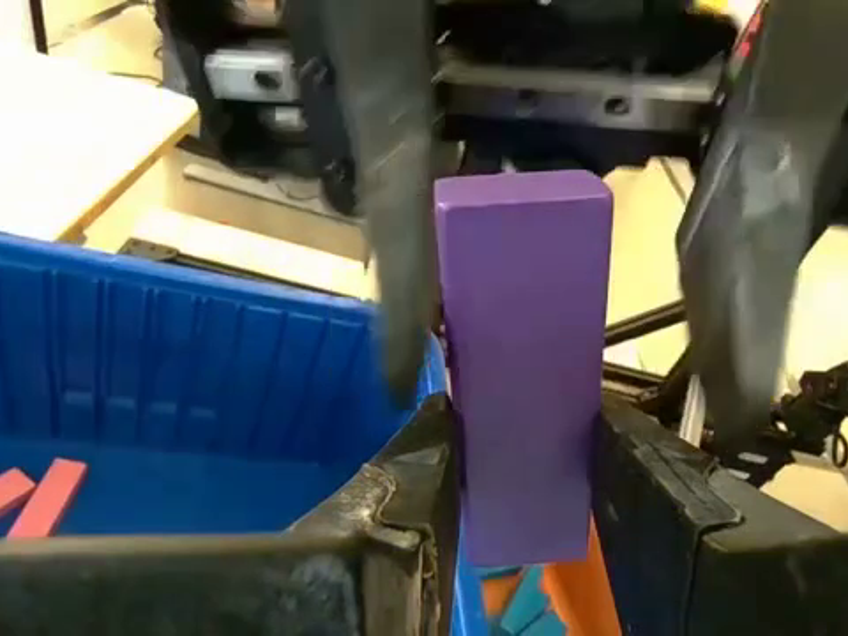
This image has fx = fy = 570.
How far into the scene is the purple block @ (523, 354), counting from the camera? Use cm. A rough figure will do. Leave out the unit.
9

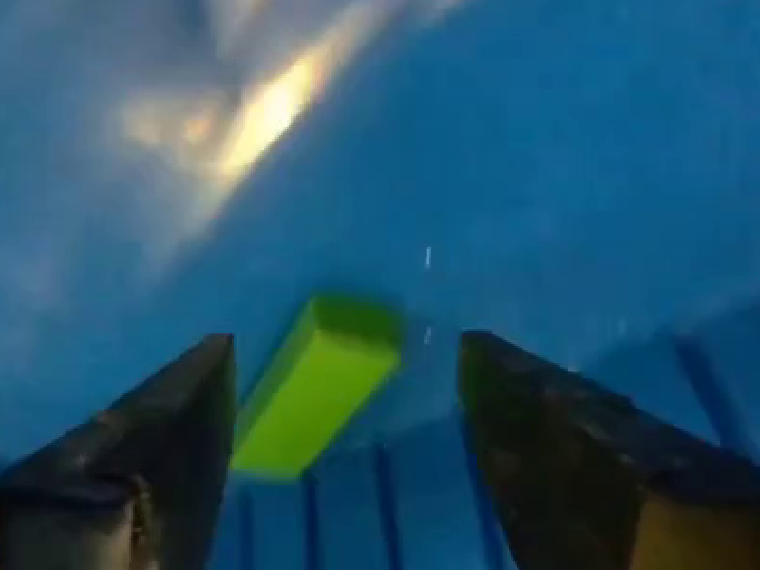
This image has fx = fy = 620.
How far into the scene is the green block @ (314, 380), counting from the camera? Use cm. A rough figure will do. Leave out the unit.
17

